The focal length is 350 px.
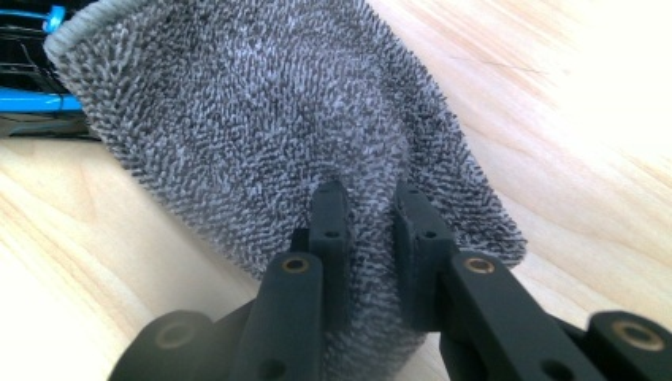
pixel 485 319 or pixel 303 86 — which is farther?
pixel 303 86

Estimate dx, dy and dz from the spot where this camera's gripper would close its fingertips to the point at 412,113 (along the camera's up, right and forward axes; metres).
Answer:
(0.034, 0.019, 0.010)

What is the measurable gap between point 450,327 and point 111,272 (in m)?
0.123

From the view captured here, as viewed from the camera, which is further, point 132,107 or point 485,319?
point 132,107

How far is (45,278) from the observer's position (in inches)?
5.06

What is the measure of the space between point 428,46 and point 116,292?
0.166m

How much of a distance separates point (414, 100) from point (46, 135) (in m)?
0.148

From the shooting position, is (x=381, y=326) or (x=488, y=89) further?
(x=488, y=89)

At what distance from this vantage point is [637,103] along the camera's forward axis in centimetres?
15.2

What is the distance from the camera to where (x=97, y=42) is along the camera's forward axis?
0.313ft

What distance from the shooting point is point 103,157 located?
142 mm

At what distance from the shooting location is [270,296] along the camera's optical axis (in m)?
0.060

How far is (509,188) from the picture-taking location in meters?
0.140

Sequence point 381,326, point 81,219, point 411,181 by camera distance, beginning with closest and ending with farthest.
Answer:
point 381,326 → point 411,181 → point 81,219

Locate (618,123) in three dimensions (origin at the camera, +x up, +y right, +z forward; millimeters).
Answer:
(29, 124, 150)

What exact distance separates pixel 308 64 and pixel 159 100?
5.1 centimetres

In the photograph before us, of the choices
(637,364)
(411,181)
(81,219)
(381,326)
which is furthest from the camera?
(81,219)

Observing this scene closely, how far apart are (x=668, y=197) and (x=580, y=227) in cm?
4.0

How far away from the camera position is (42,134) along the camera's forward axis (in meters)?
0.140

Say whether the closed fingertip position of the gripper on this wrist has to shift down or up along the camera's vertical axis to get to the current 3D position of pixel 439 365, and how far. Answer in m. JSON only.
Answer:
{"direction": "down", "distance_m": 0.052}

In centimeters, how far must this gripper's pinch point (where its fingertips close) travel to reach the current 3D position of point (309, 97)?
4.1

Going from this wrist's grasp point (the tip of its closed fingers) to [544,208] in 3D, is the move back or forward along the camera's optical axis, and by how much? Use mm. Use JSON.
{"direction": "forward", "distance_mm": 26}

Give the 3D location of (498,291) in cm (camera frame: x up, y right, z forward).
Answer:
(-1.8, 2.9, 6.1)

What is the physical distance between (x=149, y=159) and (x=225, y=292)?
0.186 feet

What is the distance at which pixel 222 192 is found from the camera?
0.327ft

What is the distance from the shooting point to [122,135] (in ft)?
0.320

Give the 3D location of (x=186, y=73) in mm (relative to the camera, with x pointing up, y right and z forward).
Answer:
(39, -49, 114)
